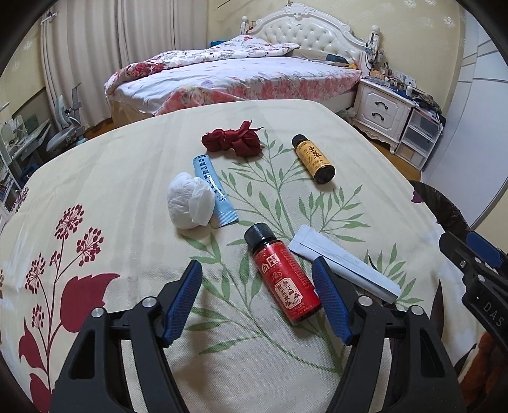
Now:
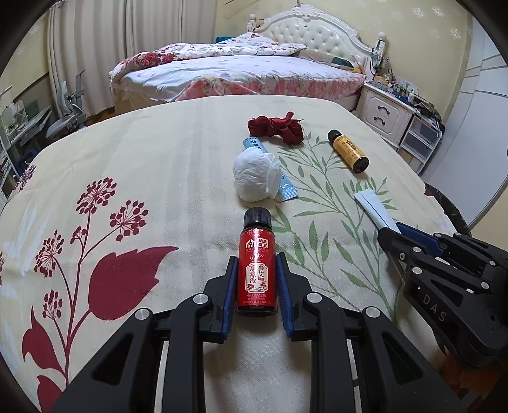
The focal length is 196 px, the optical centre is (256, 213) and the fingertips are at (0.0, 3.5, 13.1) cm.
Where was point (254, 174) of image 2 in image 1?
[180, 203]
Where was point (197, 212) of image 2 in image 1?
[138, 241]
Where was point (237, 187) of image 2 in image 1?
[170, 216]
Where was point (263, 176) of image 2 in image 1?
[188, 205]
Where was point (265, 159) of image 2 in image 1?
[191, 185]
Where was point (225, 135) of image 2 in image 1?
[181, 155]
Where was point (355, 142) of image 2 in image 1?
[324, 147]
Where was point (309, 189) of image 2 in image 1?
[253, 211]
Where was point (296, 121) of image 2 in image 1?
[253, 131]
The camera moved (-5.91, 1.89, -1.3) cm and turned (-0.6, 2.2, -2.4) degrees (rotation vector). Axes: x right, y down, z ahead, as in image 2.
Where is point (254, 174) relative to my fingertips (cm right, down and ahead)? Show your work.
In image 1: (180, 203)
Lens distortion: small
With the camera's turn undone = (180, 203) rotated by (0.6, -2.2, 2.4) degrees = (172, 197)
Disparity in x = 172 - 254 = -82 px
Pixels from centre = 172 - 256 = -84 px
Depth = (focal length * move right - pixels from centre * move ahead) / disparity = (196 * (-5.91) - (-84) * (-1.3)) / (-82) = (-1158.36 - 109.2) / (-82) = -1267.56 / (-82) = 15.5 cm
Right of the camera = (x - centre x) * depth / focal length = (254 - 256) * 15.5 / 196 = -0.2 cm
Down from the camera = (y - centre y) * depth / focal length = (174 - 213) * 15.5 / 196 = -3.1 cm
From the fingertips = (right, down, depth) - fingertips = (-0.2, -3.1, 15.5) - (0.0, 3.5, 13.1) = (-0.2, -6.6, 2.4) cm
Between the fingers? no
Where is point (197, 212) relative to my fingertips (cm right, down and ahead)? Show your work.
In image 1: (138, 241)
Lens distortion: too large to triangulate
Depth ≈ 15.3 cm
Right of the camera ≈ -4.9 cm
Down from the camera ≈ -0.1 cm
From the fingertips = (right, down, depth) - fingertips = (-4.9, -0.1, 15.3) - (0.0, 3.5, 13.1) = (-4.9, -3.6, 2.2) cm
Between the fingers? no
